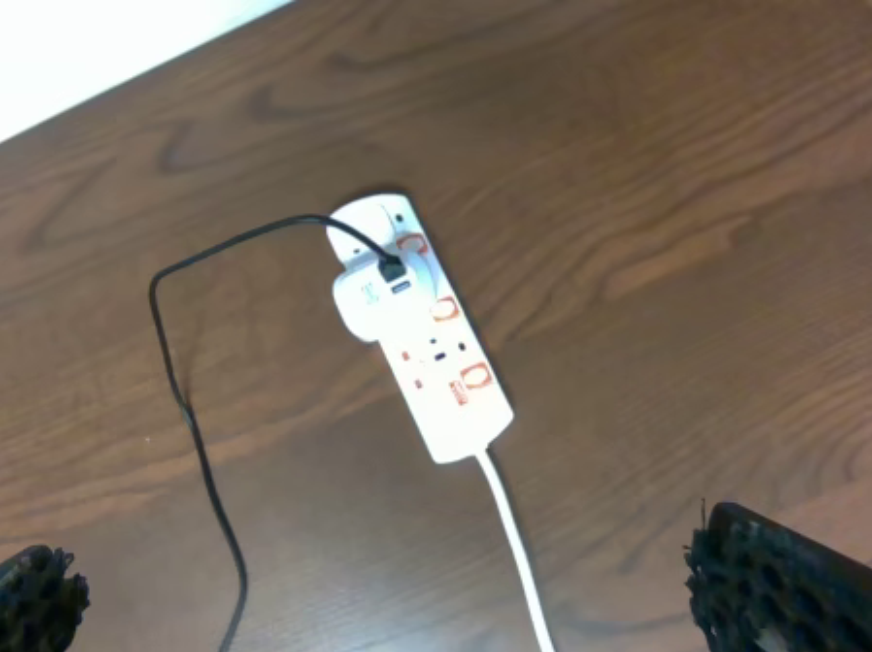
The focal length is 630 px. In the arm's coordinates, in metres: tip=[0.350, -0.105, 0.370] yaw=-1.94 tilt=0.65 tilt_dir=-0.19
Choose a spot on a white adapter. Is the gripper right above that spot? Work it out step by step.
White adapter: at (401, 313)
Spot straight below the gripper: (430, 502)
Offset right in the picture: about -0.017 m
Offset up in the picture: about 0.131 m
Picture right, in the arm's axes = (cos(yaw), sin(yaw)) = (cos(-1.94), sin(-1.94)) = (-0.361, -0.933)
Picture up, in the arm's axes = (-sin(yaw), cos(yaw)) = (0.933, -0.361)
Move = offset right * picture right + offset up * picture up = -0.017 * (-0.361, -0.933) + 0.131 * (0.933, -0.361) = (0.128, -0.031) m
Target = tip + move = (0.350, -0.105) + (0.128, -0.031) = (0.478, -0.136) m
Distance to move = sqrt(0.128^2 + (-0.031)^2) = 0.132 m
Lined up (within 0.02 m)? 0.132 >= 0.02, so no
